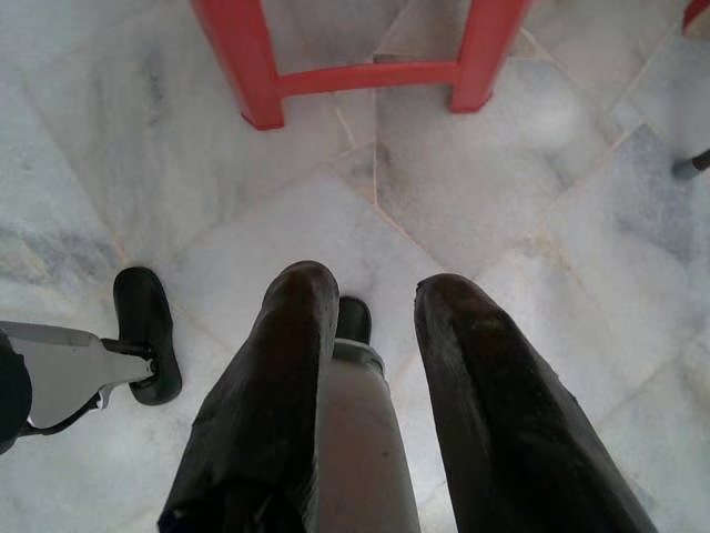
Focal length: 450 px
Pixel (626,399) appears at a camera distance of 637 millimetres.
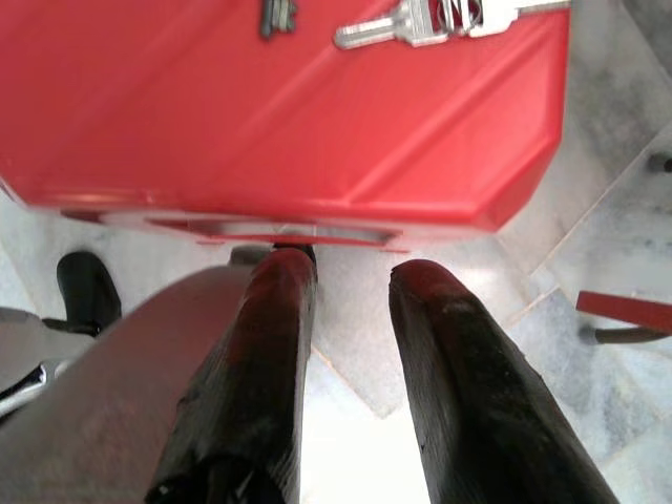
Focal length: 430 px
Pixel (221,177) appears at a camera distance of 180 millimetres.
